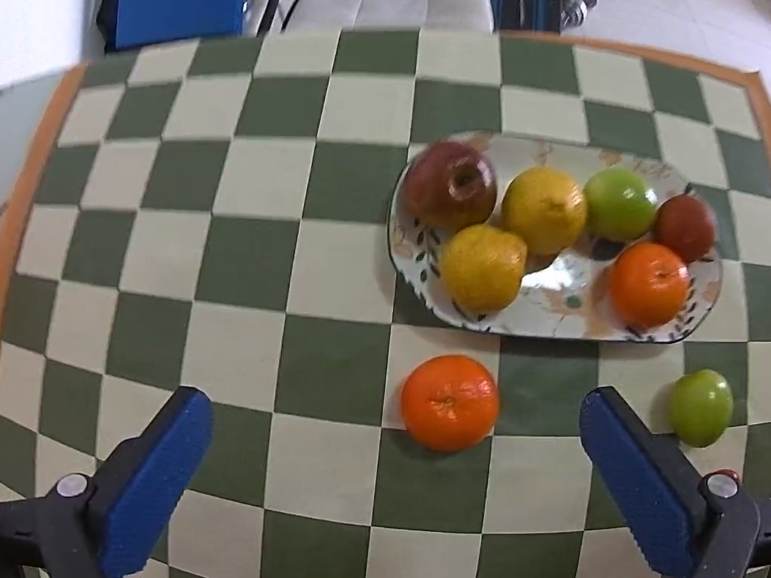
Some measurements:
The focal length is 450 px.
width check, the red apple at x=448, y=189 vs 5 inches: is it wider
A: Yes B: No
B

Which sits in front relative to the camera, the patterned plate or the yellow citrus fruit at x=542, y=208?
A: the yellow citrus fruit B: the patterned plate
A

